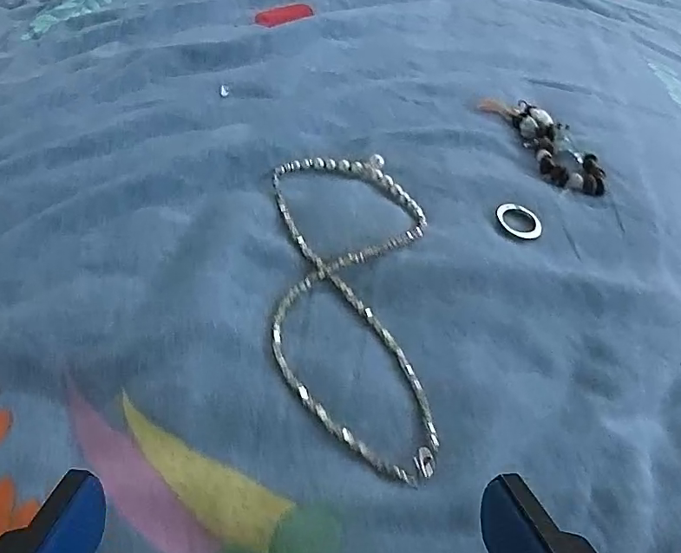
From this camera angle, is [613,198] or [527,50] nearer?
[613,198]

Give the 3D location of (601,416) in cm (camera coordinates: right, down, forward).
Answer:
(10.1, 5.0, 18.2)

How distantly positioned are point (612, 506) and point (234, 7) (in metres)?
0.392

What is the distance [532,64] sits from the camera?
0.355 meters

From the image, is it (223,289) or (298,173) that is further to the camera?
(298,173)

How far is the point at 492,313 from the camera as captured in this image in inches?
8.02

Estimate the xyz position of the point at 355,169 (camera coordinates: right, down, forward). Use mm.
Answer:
(7, -50, 246)

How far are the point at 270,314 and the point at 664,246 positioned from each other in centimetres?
20.6

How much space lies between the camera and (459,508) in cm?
15.6

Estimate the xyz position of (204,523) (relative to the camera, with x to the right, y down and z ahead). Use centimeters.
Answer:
(-4.0, 7.4, 14.4)

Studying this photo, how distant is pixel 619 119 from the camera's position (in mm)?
325

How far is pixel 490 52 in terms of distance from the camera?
357 millimetres

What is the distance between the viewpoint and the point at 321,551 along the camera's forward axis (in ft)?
0.470

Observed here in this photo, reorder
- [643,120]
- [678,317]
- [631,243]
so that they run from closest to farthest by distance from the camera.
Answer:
[678,317]
[631,243]
[643,120]

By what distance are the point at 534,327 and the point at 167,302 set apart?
142 mm

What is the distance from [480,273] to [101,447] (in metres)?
0.158

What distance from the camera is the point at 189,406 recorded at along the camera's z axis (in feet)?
0.548

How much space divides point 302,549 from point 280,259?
0.109 m

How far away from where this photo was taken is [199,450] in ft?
0.521

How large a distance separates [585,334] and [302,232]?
12.4 cm

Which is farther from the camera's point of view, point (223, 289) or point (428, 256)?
point (428, 256)

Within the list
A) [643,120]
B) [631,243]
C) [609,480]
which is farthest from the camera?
[643,120]

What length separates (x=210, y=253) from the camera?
206 millimetres
